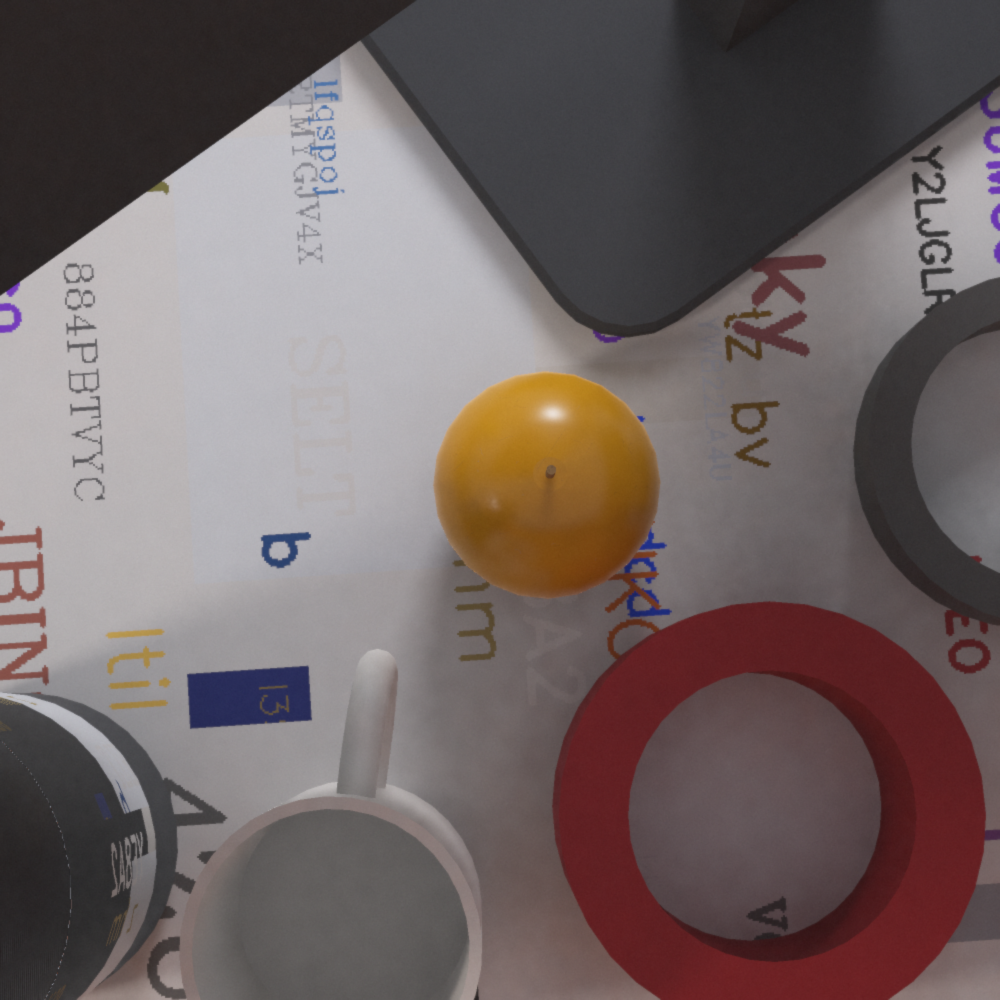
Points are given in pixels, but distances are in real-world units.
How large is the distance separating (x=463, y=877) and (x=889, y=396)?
189 millimetres

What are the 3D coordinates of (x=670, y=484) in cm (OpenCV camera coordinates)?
(5.0, -0.4, 60.0)

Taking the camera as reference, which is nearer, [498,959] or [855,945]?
[855,945]

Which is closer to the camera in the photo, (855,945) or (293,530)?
(855,945)

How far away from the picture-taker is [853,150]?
23.61 inches

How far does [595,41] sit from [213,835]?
0.255 meters

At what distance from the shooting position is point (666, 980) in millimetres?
539

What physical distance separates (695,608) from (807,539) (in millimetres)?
38

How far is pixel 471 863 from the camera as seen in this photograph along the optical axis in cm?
56.8

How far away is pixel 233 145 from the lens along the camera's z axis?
0.608m

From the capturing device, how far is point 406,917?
58.3 centimetres

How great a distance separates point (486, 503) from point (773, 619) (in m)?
0.082

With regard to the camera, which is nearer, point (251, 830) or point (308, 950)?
point (251, 830)

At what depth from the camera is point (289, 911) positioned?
1.913 ft

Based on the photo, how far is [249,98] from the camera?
45.1 cm

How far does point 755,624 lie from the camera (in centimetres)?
54.8

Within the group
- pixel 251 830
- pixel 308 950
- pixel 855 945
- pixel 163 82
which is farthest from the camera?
pixel 308 950

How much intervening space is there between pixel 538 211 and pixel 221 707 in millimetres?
170

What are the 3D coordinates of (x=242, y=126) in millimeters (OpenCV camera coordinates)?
(-76, -110, 609)

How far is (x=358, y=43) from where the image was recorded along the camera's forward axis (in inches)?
24.07

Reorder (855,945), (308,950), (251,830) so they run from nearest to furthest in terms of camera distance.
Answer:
(251,830), (855,945), (308,950)

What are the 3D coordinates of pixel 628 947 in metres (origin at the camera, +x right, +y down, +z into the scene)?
(0.034, 0.117, 0.540)

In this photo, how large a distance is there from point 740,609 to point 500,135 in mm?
157
